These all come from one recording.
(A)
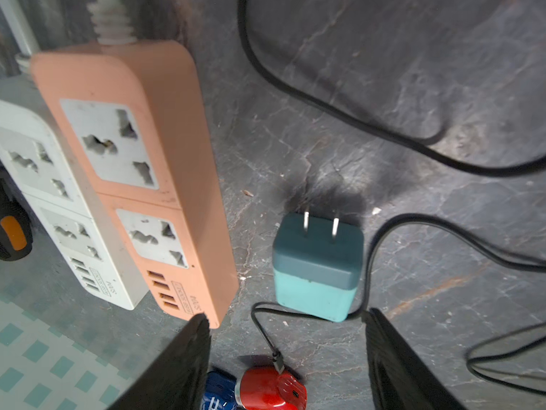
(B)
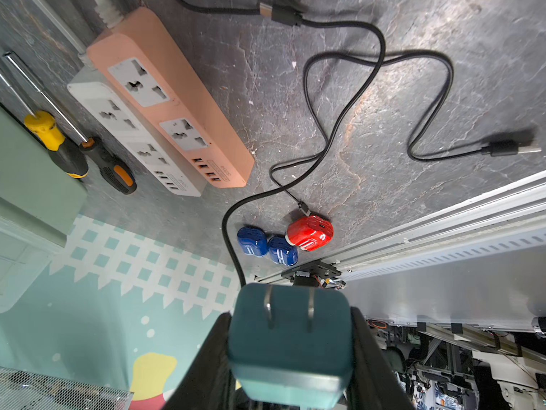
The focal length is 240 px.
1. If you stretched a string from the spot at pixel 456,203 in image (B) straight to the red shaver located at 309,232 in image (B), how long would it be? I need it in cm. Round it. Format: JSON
{"result_cm": 17}
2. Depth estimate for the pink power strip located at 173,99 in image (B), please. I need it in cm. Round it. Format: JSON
{"result_cm": 19}
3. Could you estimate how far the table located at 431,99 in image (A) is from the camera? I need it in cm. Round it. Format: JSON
{"result_cm": 8}
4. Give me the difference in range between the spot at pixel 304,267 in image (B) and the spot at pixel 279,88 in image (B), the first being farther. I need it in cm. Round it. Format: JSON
{"result_cm": 37}
